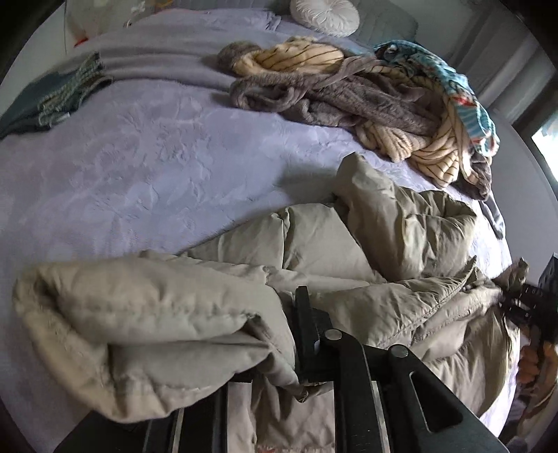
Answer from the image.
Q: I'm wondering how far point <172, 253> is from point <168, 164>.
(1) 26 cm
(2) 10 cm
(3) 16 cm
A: (2)
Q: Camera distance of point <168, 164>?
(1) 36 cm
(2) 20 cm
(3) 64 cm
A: (2)
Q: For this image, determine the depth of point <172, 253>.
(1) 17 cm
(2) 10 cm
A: (1)
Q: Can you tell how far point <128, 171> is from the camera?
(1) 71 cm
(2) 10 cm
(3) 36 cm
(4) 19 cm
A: (4)
